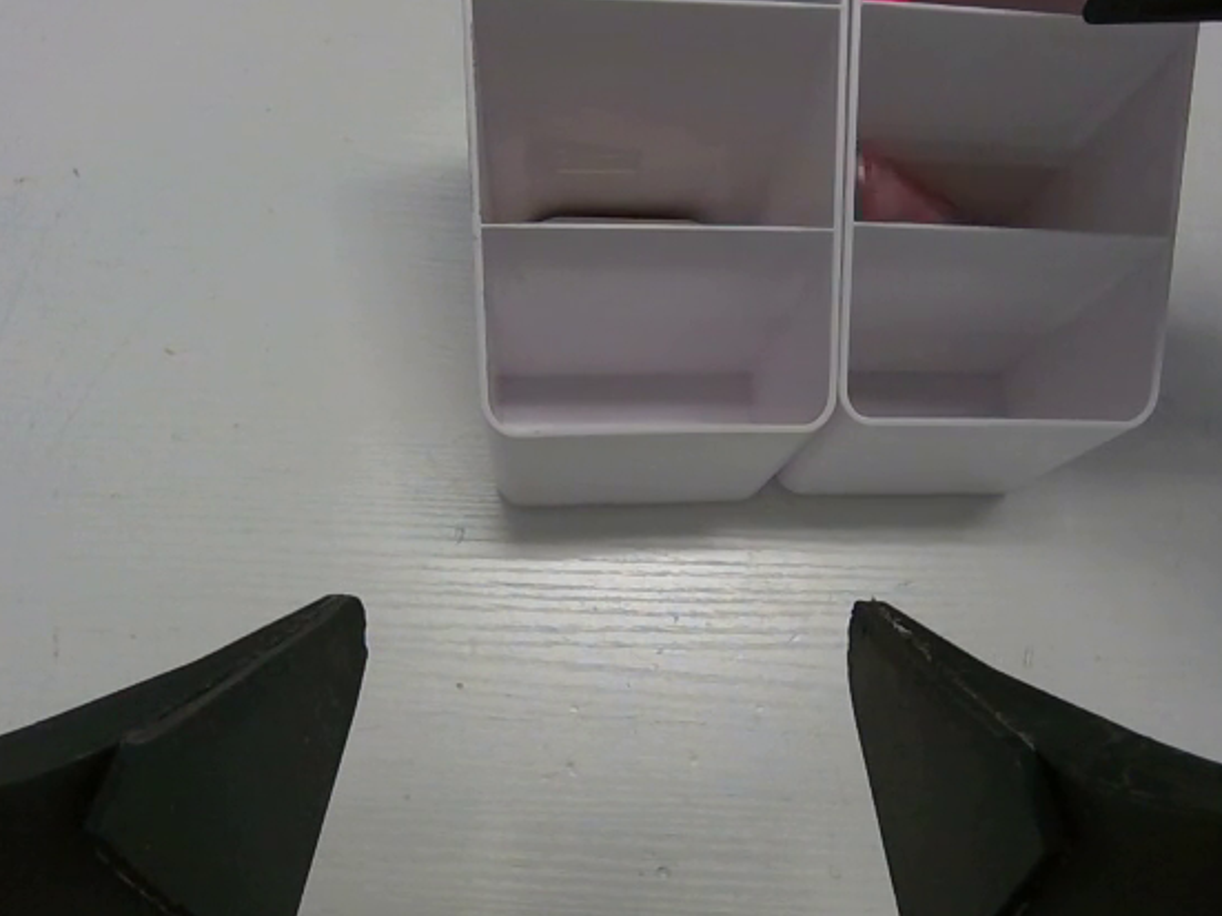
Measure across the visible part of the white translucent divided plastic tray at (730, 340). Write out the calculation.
Real span ≈ 18.8 cm
Edges: (477, 242), (1172, 242)
Span in pixels = 1172 − 477 = 695 px
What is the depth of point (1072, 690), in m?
0.296
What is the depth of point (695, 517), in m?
0.298
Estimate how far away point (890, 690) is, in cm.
12.4
